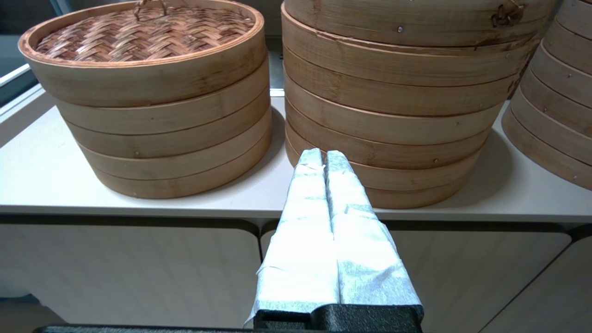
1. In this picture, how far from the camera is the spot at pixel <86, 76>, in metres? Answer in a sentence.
In this image, the depth of the spot at pixel <86, 76> is roughly 0.285 m.
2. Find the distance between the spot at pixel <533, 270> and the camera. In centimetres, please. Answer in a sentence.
From the viewpoint of this photo, the spot at pixel <533, 270> is 45.4 cm away.
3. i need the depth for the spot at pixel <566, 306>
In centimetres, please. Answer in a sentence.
In camera coordinates, the spot at pixel <566, 306> has a depth of 53.5 cm.
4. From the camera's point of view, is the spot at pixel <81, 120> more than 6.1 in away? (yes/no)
Yes.
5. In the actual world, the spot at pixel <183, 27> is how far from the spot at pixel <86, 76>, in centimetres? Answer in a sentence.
The estimated distance from the spot at pixel <86, 76> to the spot at pixel <183, 27> is 13.3 cm.
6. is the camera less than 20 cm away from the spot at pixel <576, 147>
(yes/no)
No.
